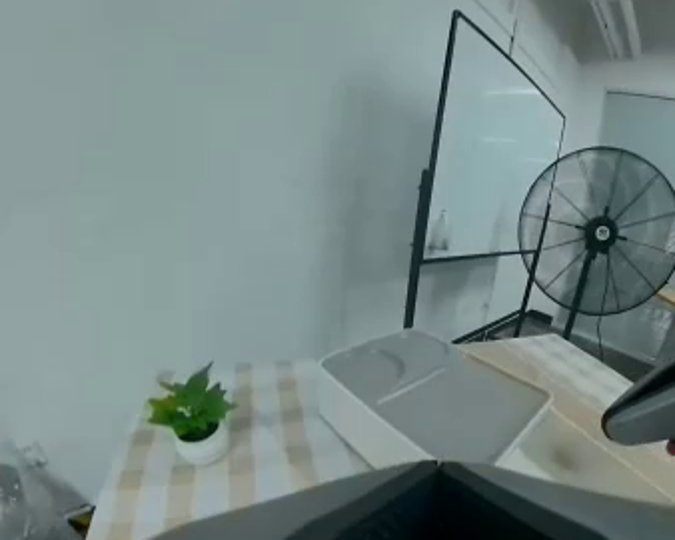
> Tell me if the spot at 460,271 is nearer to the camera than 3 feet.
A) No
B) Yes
A
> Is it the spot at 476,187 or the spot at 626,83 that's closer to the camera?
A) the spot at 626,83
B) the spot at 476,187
B
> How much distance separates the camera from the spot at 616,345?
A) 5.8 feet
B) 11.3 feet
A
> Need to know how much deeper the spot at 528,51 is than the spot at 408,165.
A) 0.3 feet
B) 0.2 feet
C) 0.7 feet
C
